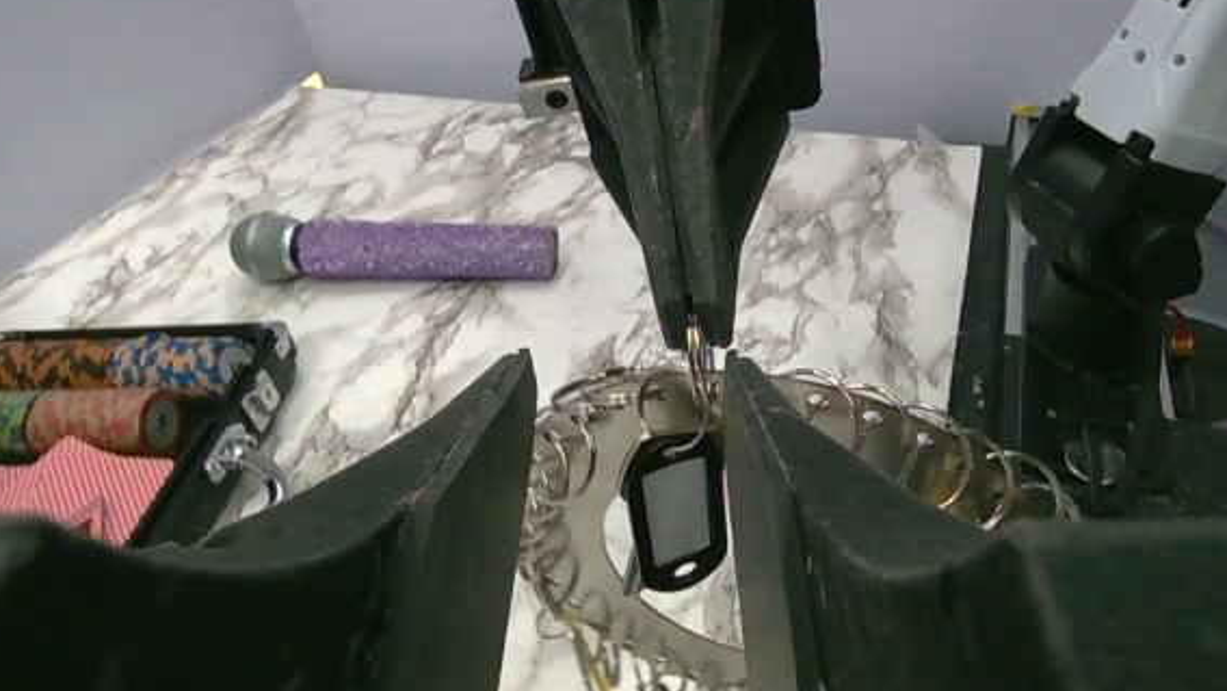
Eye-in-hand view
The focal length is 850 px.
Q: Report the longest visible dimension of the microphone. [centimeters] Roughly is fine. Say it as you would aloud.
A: twenty-four centimetres
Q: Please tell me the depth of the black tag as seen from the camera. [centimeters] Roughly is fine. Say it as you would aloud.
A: eighteen centimetres
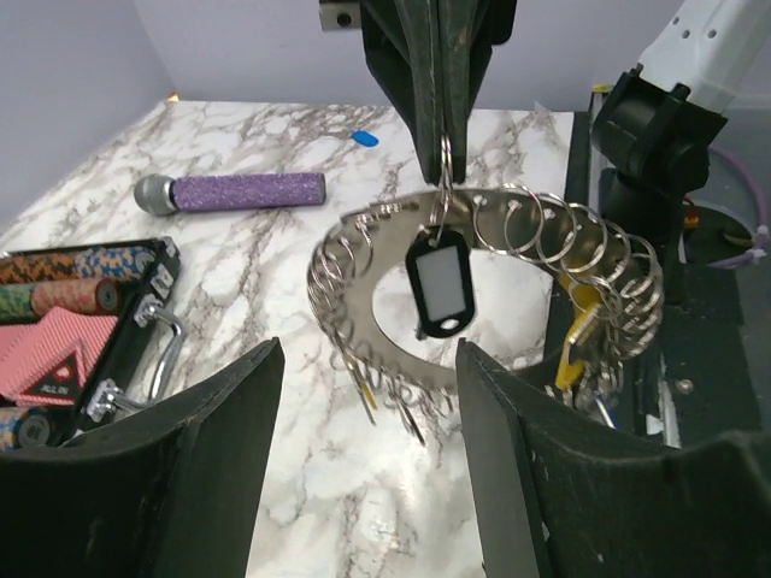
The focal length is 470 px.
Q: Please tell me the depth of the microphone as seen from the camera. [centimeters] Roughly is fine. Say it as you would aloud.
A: fifty-seven centimetres
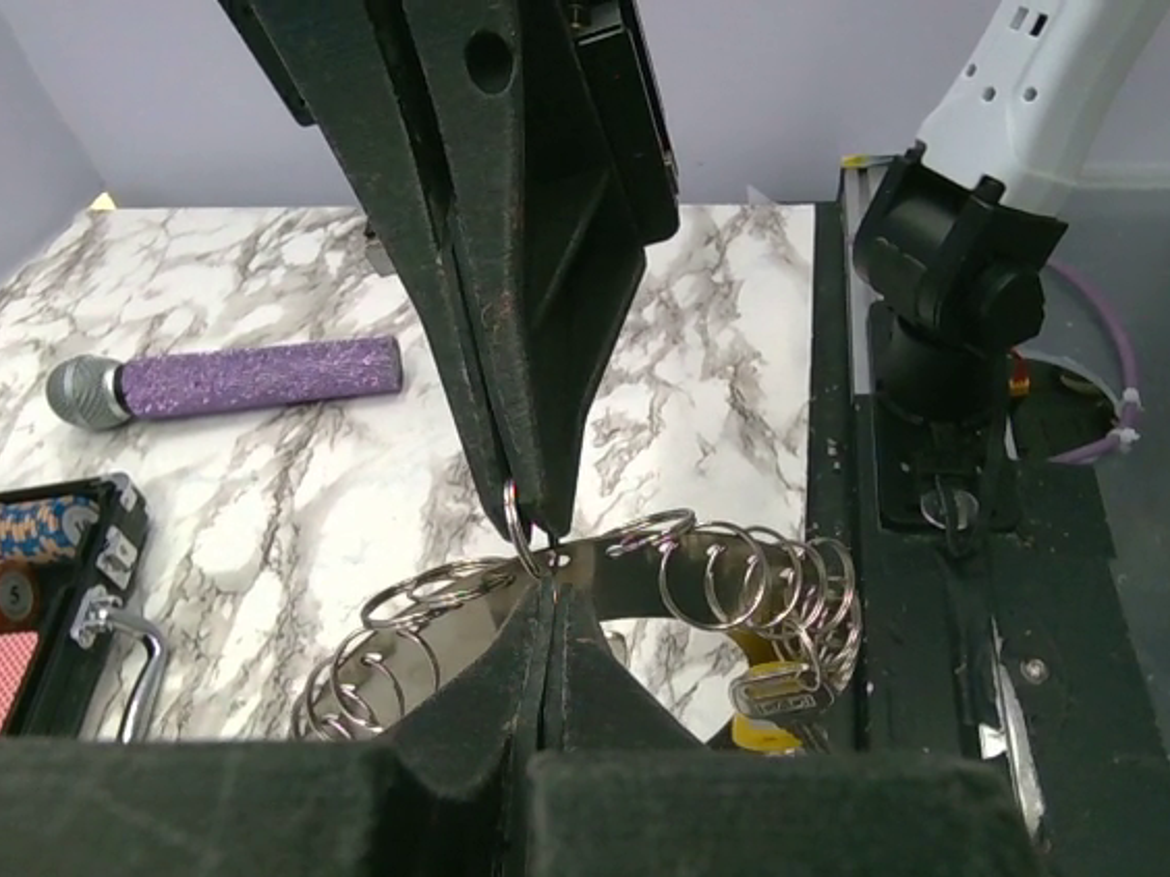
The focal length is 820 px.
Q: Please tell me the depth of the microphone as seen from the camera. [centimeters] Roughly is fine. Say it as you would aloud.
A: fifty-four centimetres
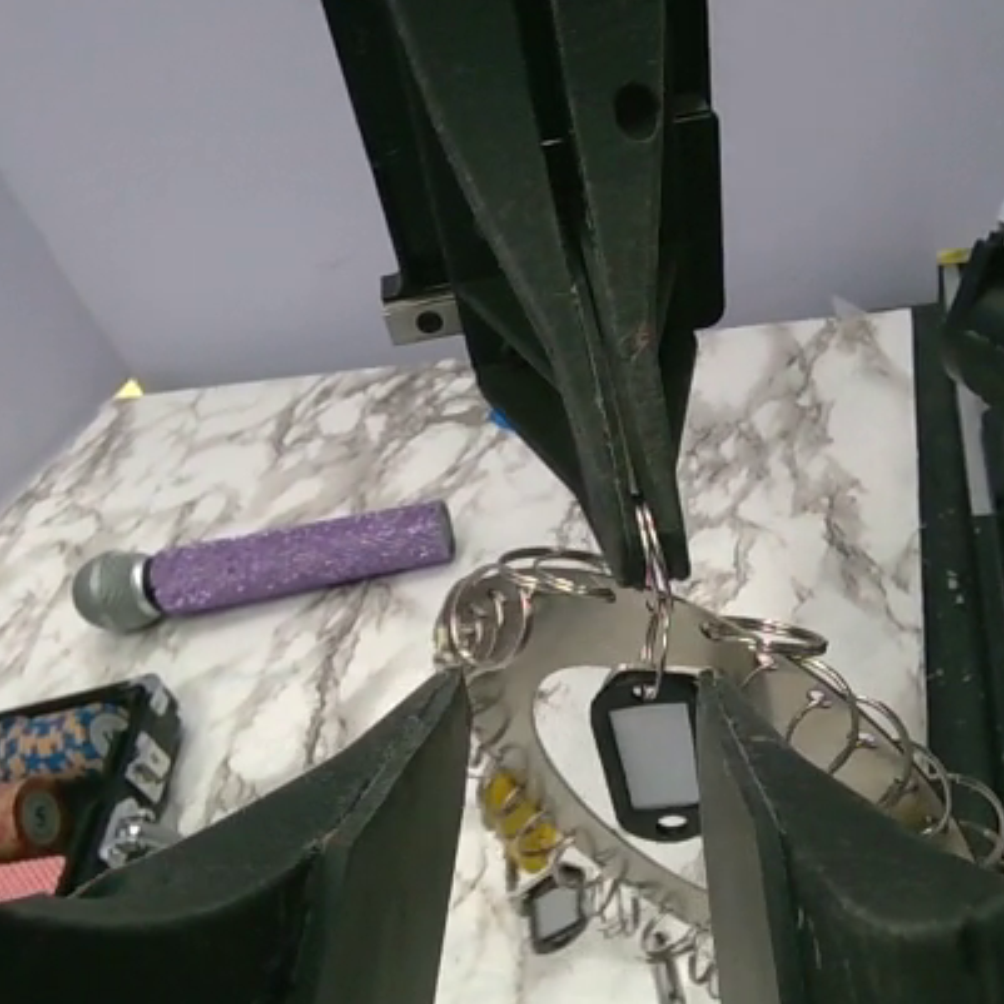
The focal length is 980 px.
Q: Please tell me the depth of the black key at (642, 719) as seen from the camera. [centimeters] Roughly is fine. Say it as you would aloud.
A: nineteen centimetres
